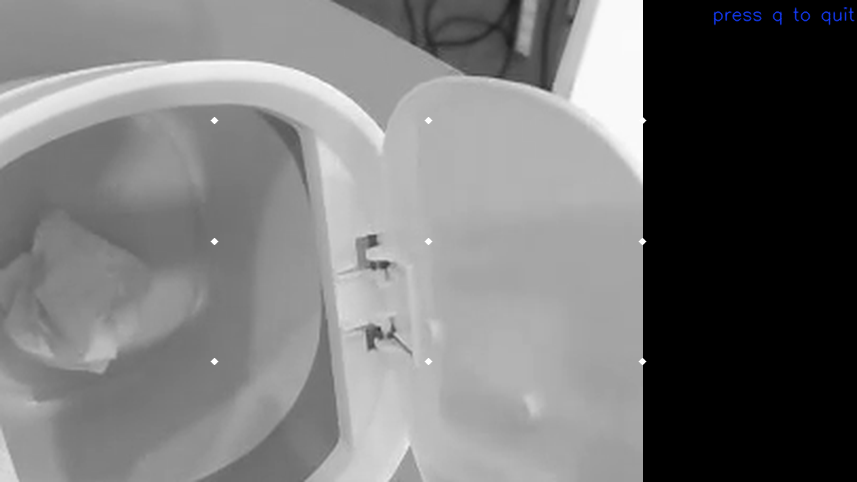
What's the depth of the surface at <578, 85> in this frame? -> 42.4 cm.
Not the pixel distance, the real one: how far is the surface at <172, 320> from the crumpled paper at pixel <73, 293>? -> 4.9 cm.
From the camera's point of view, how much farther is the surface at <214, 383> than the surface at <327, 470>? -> 9.8 cm.
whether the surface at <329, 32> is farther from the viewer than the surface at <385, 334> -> Yes.
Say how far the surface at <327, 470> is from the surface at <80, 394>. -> 12.9 cm.
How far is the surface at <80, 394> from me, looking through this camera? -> 29.0 cm.
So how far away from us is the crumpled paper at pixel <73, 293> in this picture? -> 25.9 cm.
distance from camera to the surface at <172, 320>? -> 29.6 cm.
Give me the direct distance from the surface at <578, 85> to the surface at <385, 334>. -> 29.0 cm.
